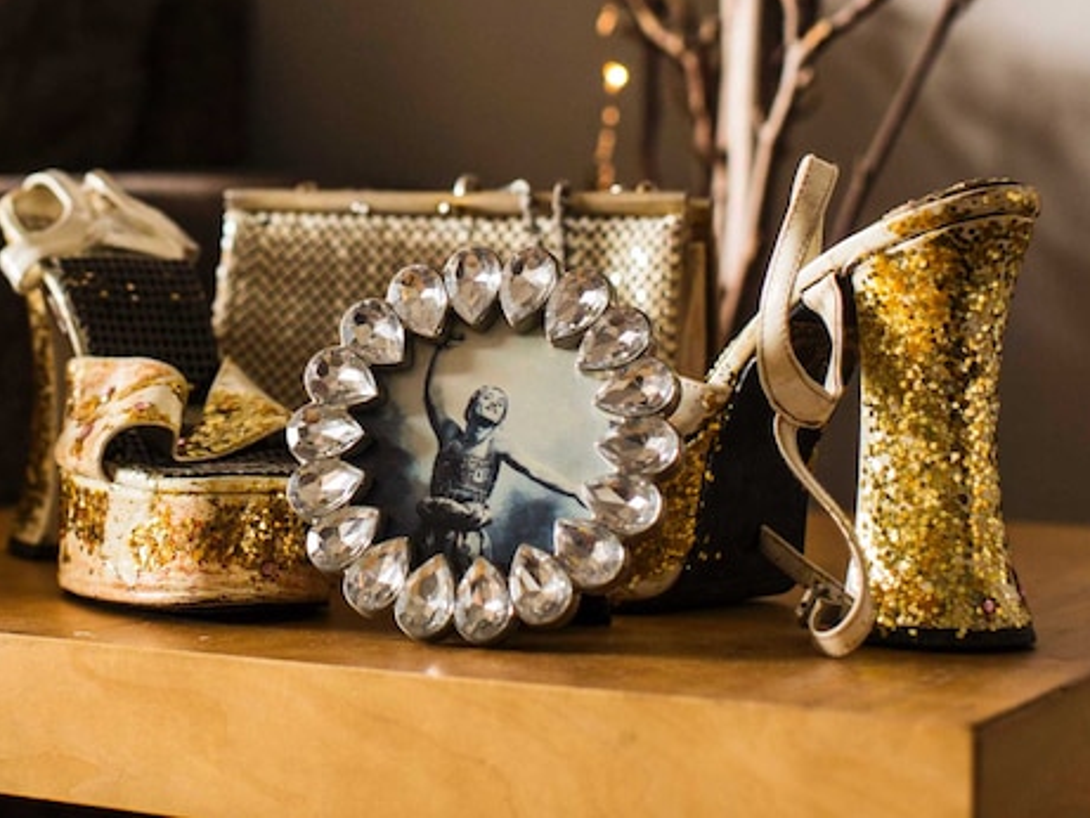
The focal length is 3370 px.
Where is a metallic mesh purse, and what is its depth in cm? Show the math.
Pixel: (398, 230)
Edges: (223, 225), (705, 358)
Apparent size = √((705 - 223)² + (358 - 225)²) = 500 px
True size ≈ 22.9 cm
Depth = focal length · true size / apparent size = 3370 · 22.9 / 500 = 154.3 cm
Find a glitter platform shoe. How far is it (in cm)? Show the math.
Pixel: (904, 410)
Edges: (828, 164), (913, 646)
Apparent size = √((913 - 828)² + (646 - 164)²) = 489 px
True size ≈ 19.4 cm
Depth = focal length · true size / apparent size = 3370 · 19.4 / 489 = 133.7 cm
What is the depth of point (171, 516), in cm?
139.5
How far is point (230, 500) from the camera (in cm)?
138.8
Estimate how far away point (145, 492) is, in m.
1.401
